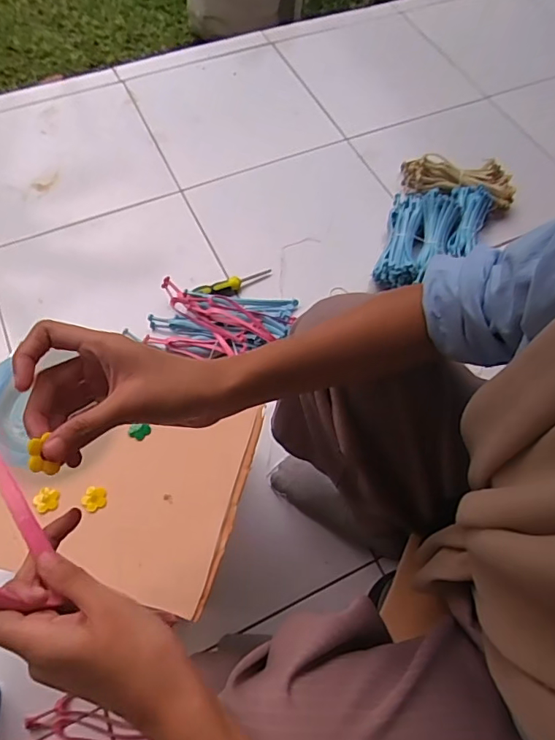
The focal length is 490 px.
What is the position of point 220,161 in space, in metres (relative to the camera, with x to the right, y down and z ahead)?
(-0.136, -0.502, 1.175)

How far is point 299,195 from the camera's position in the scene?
104.2 centimetres

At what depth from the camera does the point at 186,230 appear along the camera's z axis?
993 mm

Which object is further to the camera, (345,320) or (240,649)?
(240,649)

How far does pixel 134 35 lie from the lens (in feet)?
5.265

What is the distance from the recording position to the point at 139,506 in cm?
48.3

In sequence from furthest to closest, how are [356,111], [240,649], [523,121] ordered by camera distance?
[356,111] → [523,121] → [240,649]

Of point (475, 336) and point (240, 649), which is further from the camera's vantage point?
point (240, 649)

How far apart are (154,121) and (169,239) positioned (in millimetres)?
312

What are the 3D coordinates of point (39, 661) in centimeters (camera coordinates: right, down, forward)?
(-11.8, 14.5, 24.3)

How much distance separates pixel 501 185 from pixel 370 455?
2.388ft

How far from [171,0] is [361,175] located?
4.007 ft

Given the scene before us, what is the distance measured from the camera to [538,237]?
303mm

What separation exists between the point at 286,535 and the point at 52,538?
18.05 inches

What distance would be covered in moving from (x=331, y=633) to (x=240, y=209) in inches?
34.63

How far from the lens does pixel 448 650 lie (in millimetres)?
397

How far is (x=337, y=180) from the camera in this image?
1032 millimetres

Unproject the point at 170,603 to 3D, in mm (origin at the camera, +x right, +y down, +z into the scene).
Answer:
(-97, 211, 442)

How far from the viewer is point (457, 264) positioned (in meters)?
0.367

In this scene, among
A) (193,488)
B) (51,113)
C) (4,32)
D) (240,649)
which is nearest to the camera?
(193,488)

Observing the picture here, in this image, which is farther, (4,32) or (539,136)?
(4,32)

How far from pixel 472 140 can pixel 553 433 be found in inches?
43.77

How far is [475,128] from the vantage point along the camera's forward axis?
111.2 centimetres
